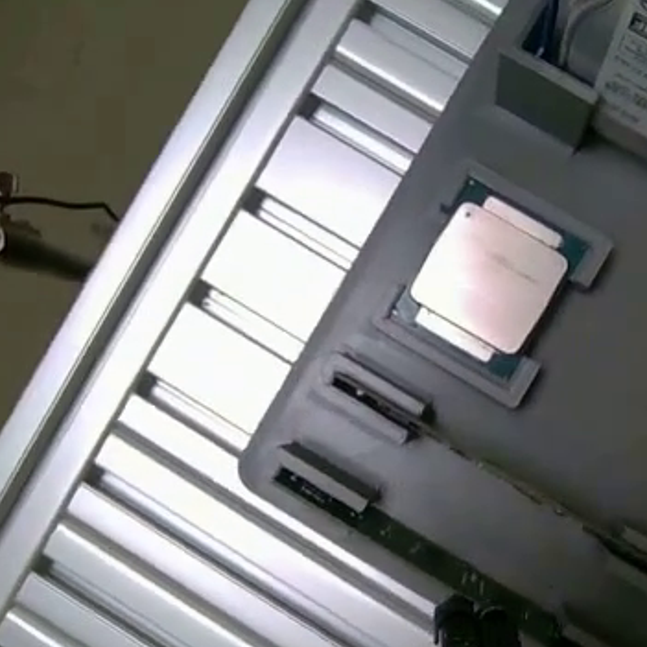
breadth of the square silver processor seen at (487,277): 42 mm.
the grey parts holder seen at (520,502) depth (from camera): 251 mm.
